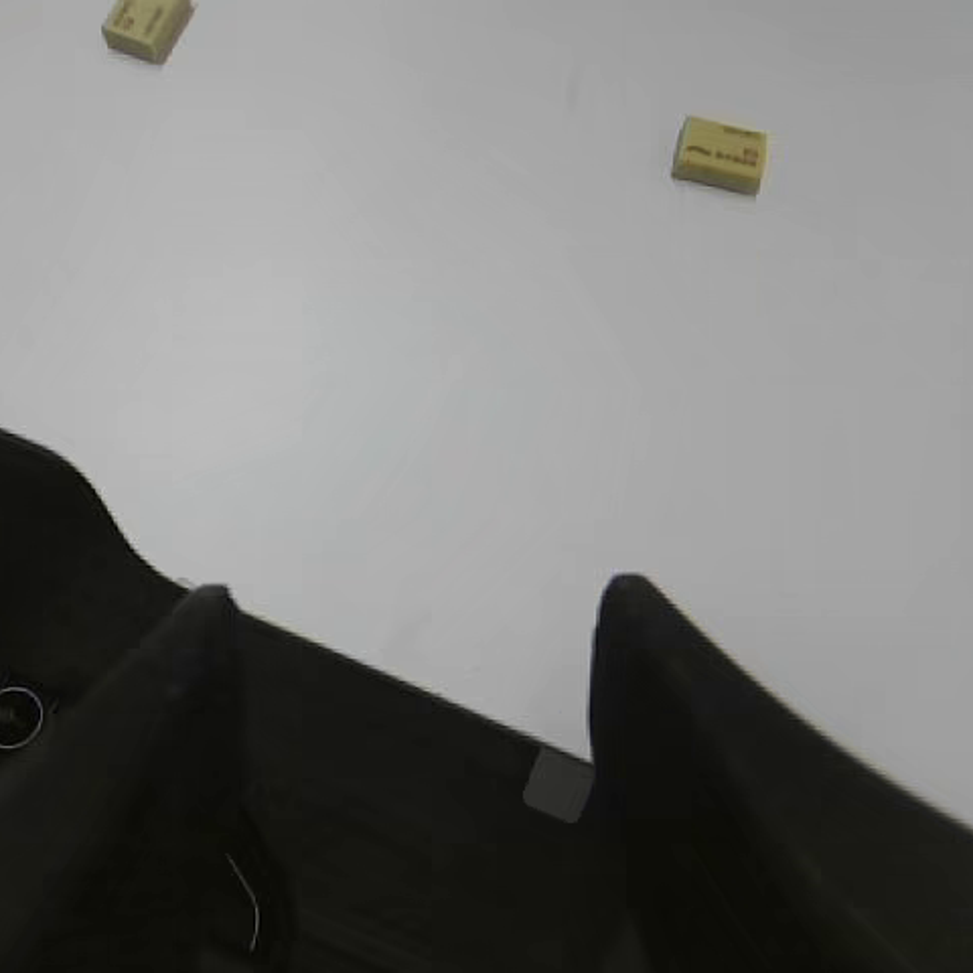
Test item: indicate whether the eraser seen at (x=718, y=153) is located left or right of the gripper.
right
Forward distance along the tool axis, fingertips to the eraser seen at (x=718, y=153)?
about 28.4 centimeters
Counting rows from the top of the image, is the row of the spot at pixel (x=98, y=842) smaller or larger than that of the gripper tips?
larger
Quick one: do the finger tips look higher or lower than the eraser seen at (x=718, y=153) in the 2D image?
lower
